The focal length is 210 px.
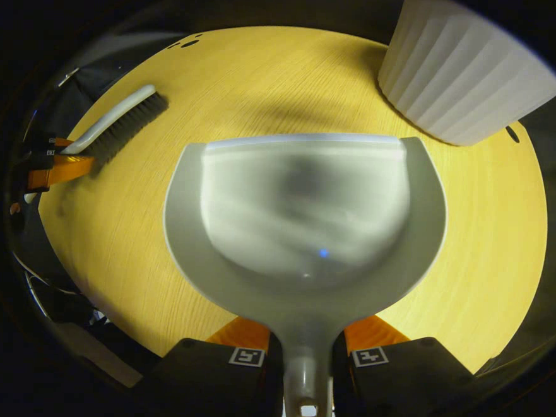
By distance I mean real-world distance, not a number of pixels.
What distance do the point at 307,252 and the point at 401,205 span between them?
8.8 cm

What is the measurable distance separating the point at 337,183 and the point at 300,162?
3.5 centimetres

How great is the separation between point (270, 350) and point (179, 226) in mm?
114

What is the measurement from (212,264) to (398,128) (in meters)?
0.23

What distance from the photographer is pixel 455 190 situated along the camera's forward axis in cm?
14.8

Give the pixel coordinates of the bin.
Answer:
(464,74)

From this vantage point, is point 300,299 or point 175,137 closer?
point 300,299

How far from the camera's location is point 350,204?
15.2cm

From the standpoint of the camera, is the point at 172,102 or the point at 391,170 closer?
the point at 391,170

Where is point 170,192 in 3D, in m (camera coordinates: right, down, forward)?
(-0.085, -0.015, 0.143)

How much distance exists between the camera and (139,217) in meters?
0.18

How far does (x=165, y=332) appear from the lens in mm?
146

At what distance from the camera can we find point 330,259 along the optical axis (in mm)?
146

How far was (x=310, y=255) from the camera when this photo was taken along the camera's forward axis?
149mm

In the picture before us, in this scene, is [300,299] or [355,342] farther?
[300,299]

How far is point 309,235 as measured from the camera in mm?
154

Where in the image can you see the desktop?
[489,243]

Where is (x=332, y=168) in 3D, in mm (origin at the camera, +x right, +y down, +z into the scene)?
(43, -36, 154)

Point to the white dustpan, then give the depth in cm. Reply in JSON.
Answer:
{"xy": [306, 212], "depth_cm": 15.8}

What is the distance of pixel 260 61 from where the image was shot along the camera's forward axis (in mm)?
231
